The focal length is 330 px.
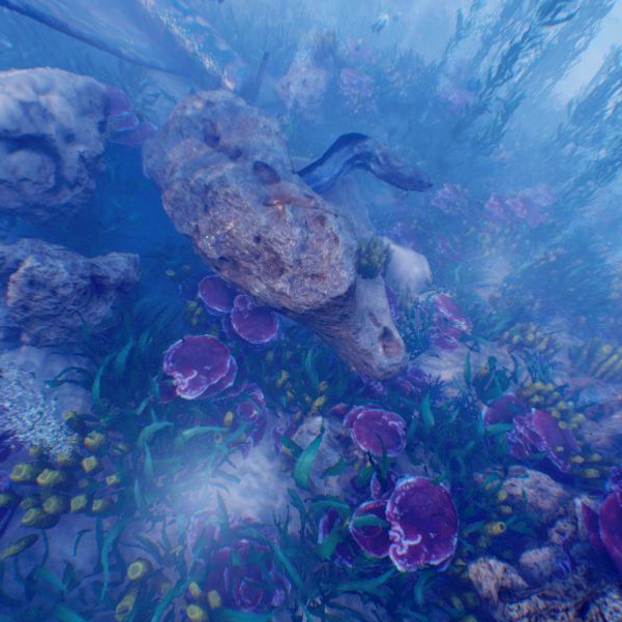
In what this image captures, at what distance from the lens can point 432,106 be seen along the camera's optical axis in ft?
40.0

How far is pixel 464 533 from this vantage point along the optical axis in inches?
174

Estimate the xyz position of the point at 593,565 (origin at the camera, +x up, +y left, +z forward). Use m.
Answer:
(-2.86, -3.17, 3.73)

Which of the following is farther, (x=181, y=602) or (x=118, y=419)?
(x=118, y=419)

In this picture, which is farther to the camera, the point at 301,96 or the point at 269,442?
the point at 301,96

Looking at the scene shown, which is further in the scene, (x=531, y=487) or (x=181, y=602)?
(x=531, y=487)

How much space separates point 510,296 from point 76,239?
9945 millimetres

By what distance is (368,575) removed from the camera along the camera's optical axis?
4.05 metres

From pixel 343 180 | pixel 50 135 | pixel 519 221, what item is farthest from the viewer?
pixel 519 221

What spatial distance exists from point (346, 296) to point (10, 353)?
5066 millimetres

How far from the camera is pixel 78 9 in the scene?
28.2ft

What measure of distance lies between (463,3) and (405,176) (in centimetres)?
1947

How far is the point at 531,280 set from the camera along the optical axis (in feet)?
27.6

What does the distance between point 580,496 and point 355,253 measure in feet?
13.6

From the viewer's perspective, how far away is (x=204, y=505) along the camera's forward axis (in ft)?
14.5

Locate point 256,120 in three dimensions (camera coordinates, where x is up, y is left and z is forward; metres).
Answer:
(3.76, 1.09, 6.57)

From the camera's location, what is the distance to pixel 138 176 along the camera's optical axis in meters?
7.62

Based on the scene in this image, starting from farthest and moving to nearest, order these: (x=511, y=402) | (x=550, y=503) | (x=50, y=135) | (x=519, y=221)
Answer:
(x=519, y=221), (x=511, y=402), (x=50, y=135), (x=550, y=503)

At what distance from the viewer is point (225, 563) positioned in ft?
12.7

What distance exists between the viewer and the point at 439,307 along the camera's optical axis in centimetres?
752

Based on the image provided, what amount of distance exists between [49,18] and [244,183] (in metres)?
5.36

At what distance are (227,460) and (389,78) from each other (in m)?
13.7

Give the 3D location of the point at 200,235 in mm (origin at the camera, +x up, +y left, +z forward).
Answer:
(1330, 1954, 5825)
